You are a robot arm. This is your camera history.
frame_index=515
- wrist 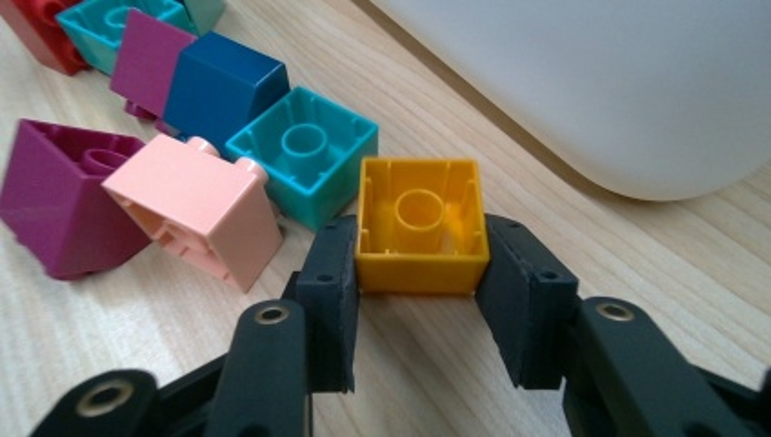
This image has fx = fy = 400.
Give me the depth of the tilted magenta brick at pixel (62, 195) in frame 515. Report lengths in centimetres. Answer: approx. 9.8 centimeters
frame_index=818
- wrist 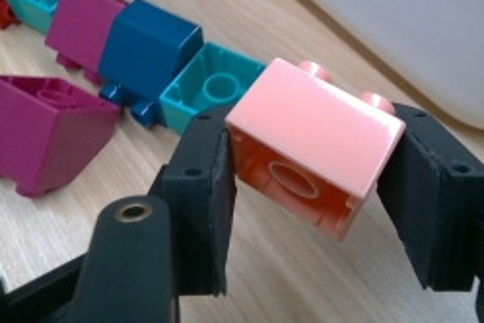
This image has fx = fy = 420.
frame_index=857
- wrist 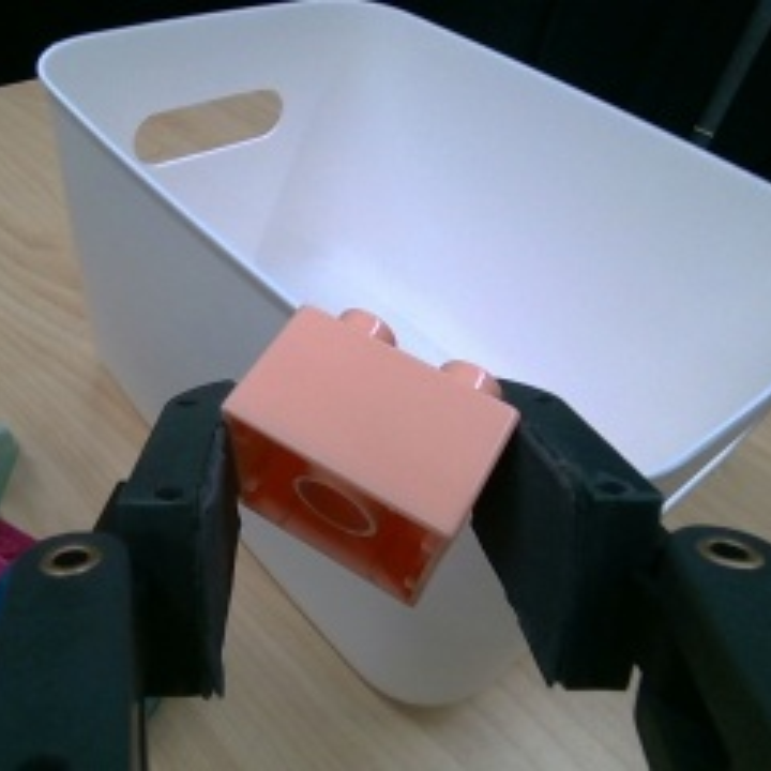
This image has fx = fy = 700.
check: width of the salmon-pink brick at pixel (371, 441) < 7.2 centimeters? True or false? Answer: true
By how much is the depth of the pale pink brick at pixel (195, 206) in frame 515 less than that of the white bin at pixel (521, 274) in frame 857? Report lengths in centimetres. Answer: 23.7 centimeters
